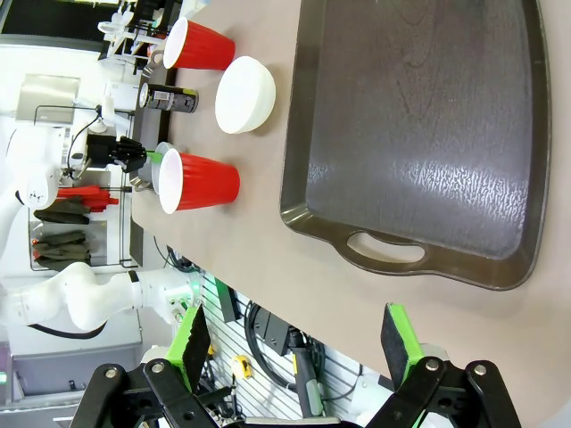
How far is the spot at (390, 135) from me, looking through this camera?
Approx. 30.0 centimeters

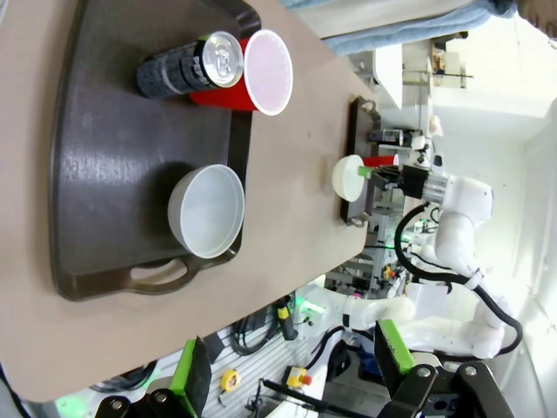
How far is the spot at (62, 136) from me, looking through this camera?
Approx. 24.0 centimeters

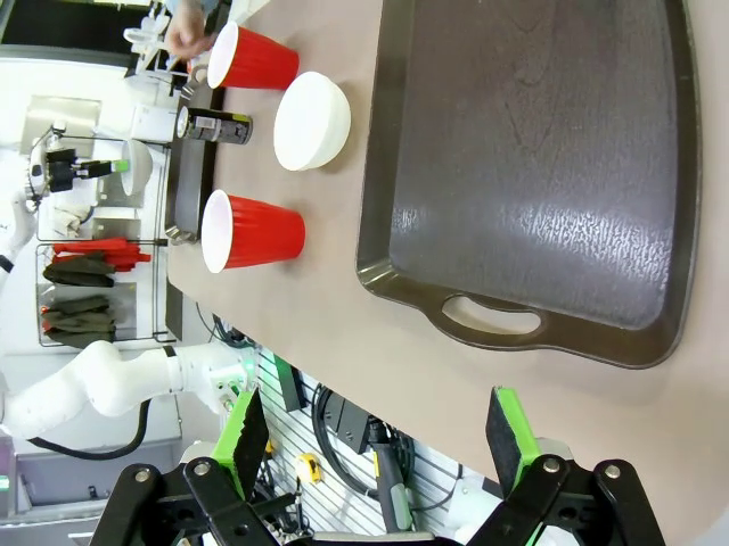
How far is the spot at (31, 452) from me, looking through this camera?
Approx. 290.9 centimeters

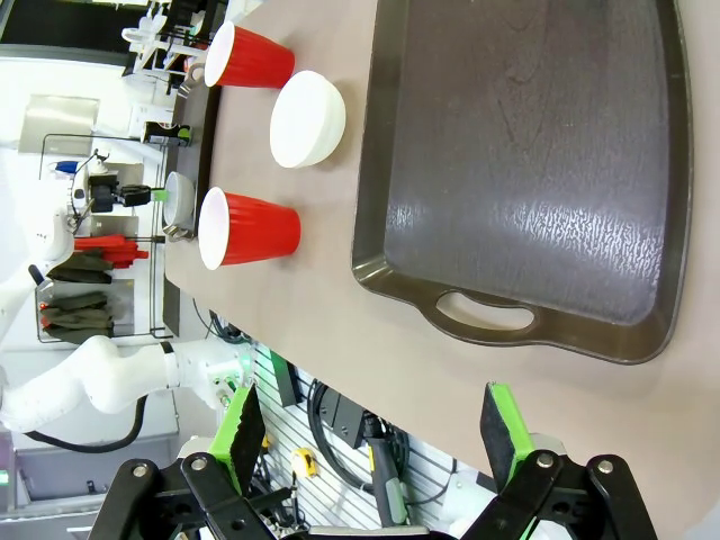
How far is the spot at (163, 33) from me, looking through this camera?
Approx. 205.3 centimeters

